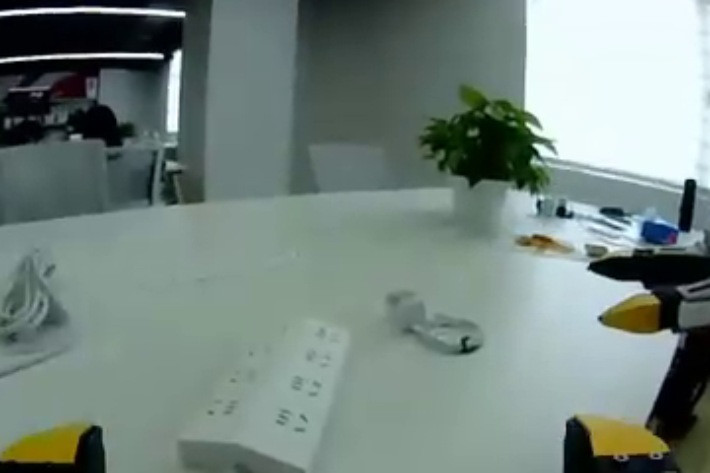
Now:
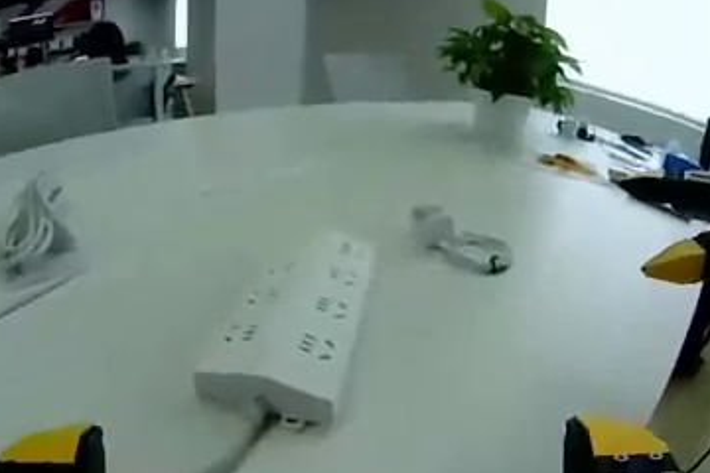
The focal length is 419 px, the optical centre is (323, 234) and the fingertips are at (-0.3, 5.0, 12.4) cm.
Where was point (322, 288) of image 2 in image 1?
[298, 369]
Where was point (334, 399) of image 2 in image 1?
[307, 467]
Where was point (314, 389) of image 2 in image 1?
[289, 458]
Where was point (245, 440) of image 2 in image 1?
out of view
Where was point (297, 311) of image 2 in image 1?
[274, 389]
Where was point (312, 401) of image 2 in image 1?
[287, 468]
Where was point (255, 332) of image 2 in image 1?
[235, 406]
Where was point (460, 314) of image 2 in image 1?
[432, 390]
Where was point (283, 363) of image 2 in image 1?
[260, 434]
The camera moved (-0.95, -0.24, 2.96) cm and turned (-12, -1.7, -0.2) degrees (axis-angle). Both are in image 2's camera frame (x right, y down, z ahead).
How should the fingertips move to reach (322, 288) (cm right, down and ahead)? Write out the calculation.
Same point in image 1: (298, 369)
Lens distortion: too large to triangulate
Depth by eye ≈ 32.2 cm
Right of the camera = (x - centre x) * depth / focal length = (322 - 323) * 32.2 / 419 = -0.1 cm
Down from the camera = (y - centre y) * depth / focal length = (288 - 234) * 32.2 / 419 = 4.1 cm
From the fingertips = (right, down, depth) - fingertips = (-0.1, 4.1, 32.2) - (-0.3, 5.0, 12.4) = (0.2, -0.9, 19.8) cm
Would the fingertips close on that exact spot? no
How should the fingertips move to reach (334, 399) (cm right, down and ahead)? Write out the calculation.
Same point in image 1: (307, 467)
Lens distortion: too large to triangulate
Depth by eye ≈ 23.2 cm
Right of the camera ≈ 0.7 cm
Down from the camera ≈ 9.7 cm
From the fingertips = (right, down, depth) - fingertips = (0.7, 9.7, 23.2) - (-0.3, 5.0, 12.4) = (1.0, 4.7, 10.8) cm
Would the fingertips close on that exact spot? no
